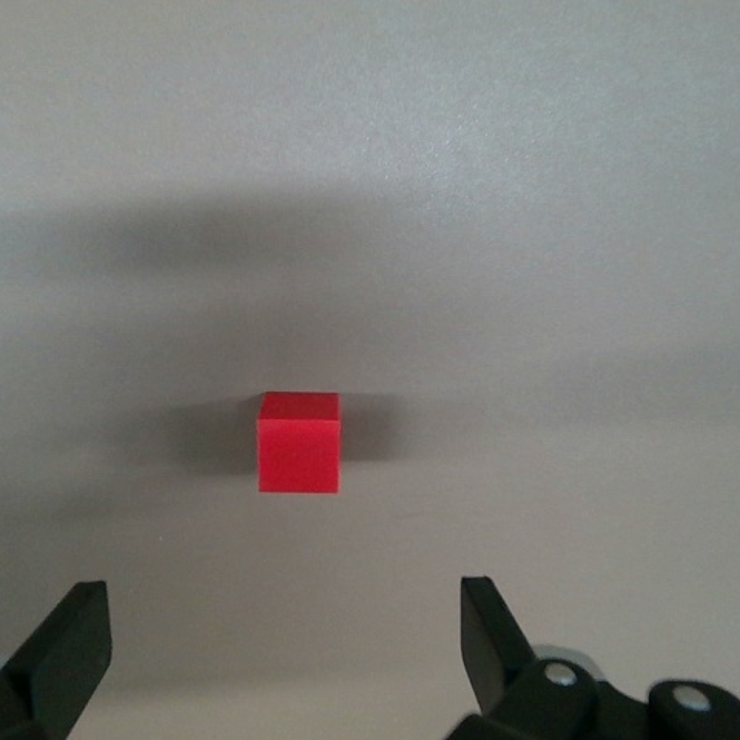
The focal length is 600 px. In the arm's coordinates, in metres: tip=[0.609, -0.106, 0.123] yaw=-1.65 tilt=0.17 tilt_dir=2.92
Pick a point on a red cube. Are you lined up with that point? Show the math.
Red cube: at (296, 423)
Spot straight below the gripper: (303, 448)
Error right in the image: about -0.002 m
Error up in the image: about 0.012 m
Image right, in the arm's axes = (cos(yaw), sin(yaw)) = (cos(-1.65), sin(-1.65)) = (-0.079, -0.997)
Image up, in the arm's axes = (-sin(yaw), cos(yaw)) = (0.997, -0.079)
Move = error right * image right + error up * image up = -0.002 * (-0.079, -0.997) + 0.012 * (0.997, -0.079) = (0.012, 0.001) m
Goal = tip + move = (0.609, -0.106) + (0.012, 0.001) = (0.621, -0.105) m
Distance to move = sqrt(0.012^2 + 0.001^2) = 0.012 m
Lined up (within 0.02 m)? 0.012 < 0.02, so yes
